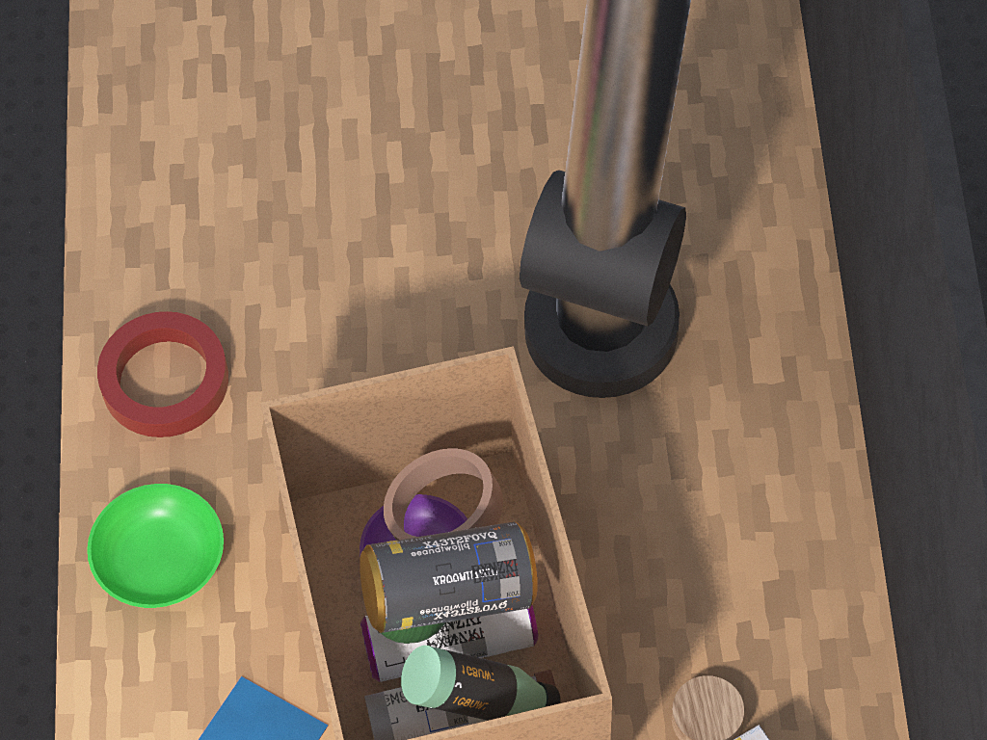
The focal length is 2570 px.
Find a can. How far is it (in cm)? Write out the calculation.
Pixel: (448, 576)
Opposite edges: (363, 590), (535, 562)
Span in pixels = sqrt((535 - 363)^2 + (590 - 562)^2) = 174 px
True span ≈ 12.9 cm
Depth = focal length * true span / span in pixels = 2570 * 12.9 / 174 = 190.5 cm
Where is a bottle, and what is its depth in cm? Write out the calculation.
Pixel: (471, 685)
Opposite edges: (474, 717), (487, 660)
Span in pixels = sqrt((487 - 474)^2 + (717 - 660)^2) = 58 px
True span ≈ 4.3 cm
Depth = focal length * true span / span in pixels = 2570 * 4.3 / 58 = 190.5 cm
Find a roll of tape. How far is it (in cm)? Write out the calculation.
Pixel: (148, 335)
Opposite edges: (101, 389), (225, 358)
Span in pixels = sqrt((225 - 101)^2 + (389 - 358)^2) = 128 px
True span ≈ 10.7 cm
Depth = focal length * true span / span in pixels = 2570 * 10.7 / 128 = 214.8 cm
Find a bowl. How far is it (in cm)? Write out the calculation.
Pixel: (155, 545)
Opposite edges: (88, 545), (223, 545)
Span in pixels = 223 - 88 = 135 px
True span ≈ 10.9 cm
Depth = focal length * true span / span in pixels = 2570 * 10.9 / 135 = 207.5 cm
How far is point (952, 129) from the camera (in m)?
3.38
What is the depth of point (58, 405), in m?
3.22
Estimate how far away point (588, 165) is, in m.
1.96
